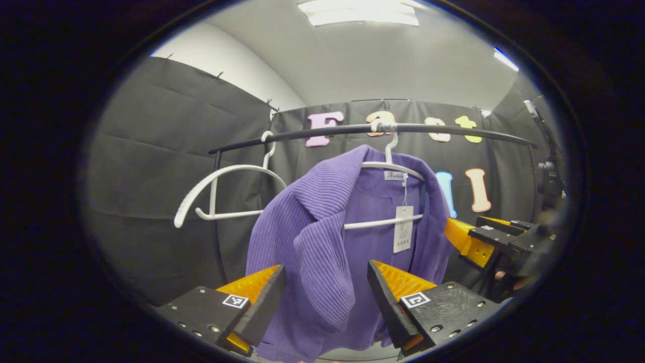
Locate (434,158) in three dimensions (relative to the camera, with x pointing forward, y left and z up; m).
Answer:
(0.753, -0.640, 0.162)

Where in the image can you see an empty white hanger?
(221,192)

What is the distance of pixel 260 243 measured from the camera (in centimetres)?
14.8

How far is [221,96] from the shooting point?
0.86 meters

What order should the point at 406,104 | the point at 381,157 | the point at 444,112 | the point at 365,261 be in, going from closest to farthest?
the point at 365,261 < the point at 381,157 < the point at 444,112 < the point at 406,104

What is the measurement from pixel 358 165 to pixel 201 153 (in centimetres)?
96.8

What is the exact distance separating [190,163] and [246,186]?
1.431 ft

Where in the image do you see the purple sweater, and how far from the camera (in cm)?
(322,241), 12.7 cm

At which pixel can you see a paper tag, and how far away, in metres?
(403, 230), 0.237 metres

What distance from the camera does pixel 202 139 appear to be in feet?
2.48

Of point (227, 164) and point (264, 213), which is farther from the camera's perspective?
point (227, 164)

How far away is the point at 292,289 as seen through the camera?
0.479 feet

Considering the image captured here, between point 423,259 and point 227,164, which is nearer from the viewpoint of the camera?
point 423,259

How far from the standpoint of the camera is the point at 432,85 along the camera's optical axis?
4.940 feet

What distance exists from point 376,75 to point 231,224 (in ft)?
8.88

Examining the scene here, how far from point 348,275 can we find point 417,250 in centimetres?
18.1

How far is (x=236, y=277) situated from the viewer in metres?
0.77

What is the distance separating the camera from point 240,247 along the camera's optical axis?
872mm

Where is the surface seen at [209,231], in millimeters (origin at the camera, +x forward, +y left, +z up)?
(735, 661, -320)

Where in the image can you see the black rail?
[352, 131]

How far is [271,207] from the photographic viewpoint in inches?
6.44
